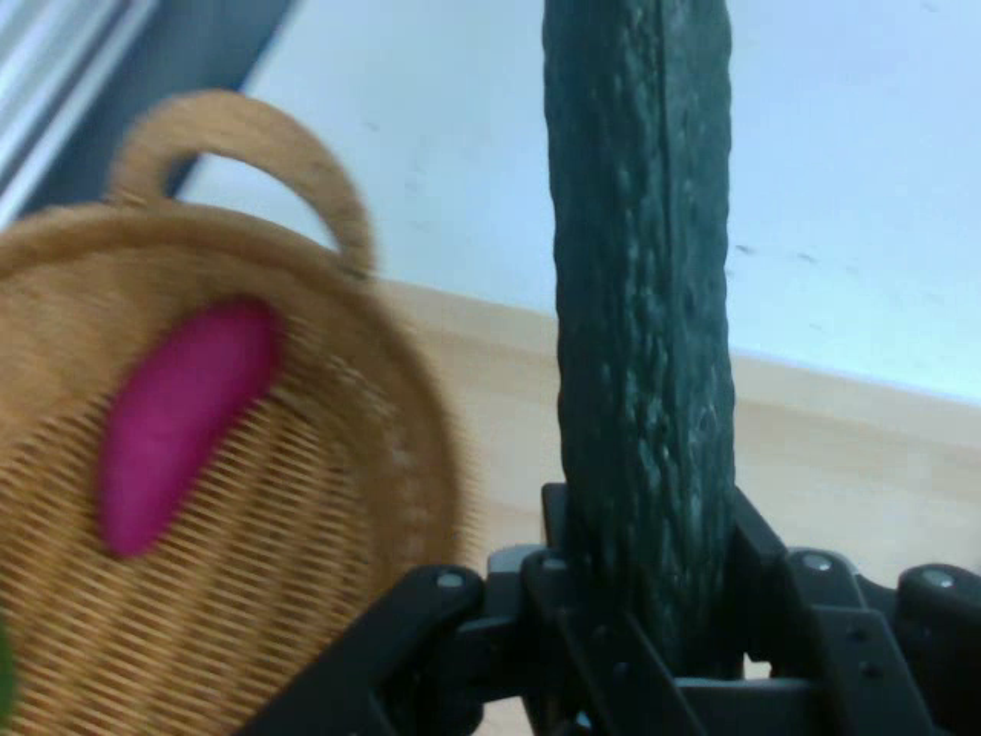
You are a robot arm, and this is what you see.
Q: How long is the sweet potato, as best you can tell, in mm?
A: I'd say 104 mm.
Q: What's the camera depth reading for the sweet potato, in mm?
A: Approximately 360 mm.
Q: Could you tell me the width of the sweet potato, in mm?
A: Approximately 43 mm.
